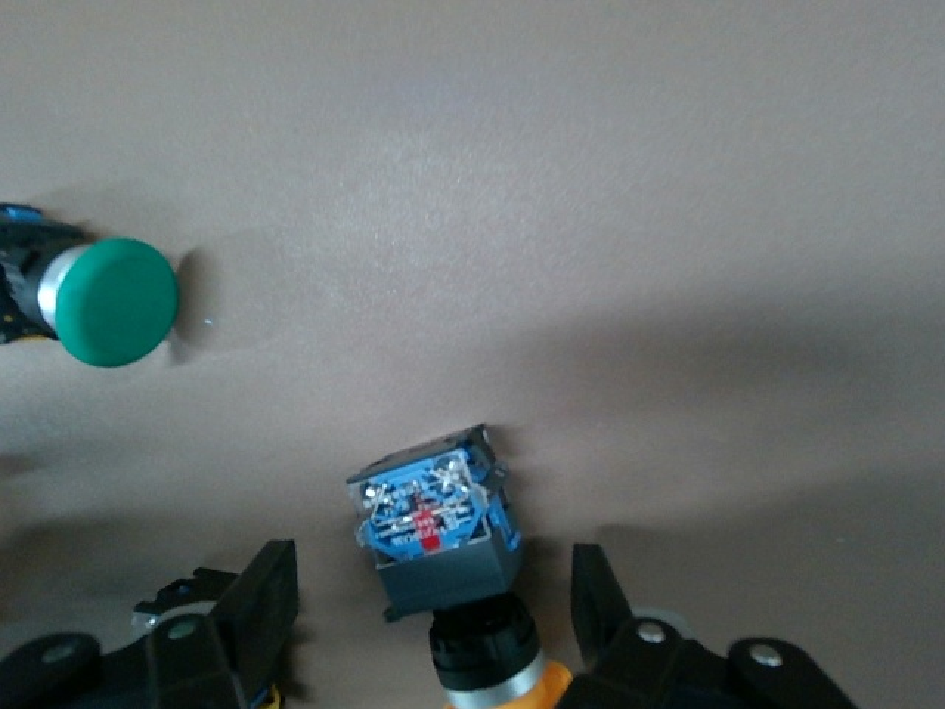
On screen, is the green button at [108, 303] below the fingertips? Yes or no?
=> No
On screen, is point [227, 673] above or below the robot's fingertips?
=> Below
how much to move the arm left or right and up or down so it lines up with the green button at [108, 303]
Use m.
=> 0.092 m left; 0.075 m up
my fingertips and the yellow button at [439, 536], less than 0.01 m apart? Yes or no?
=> No
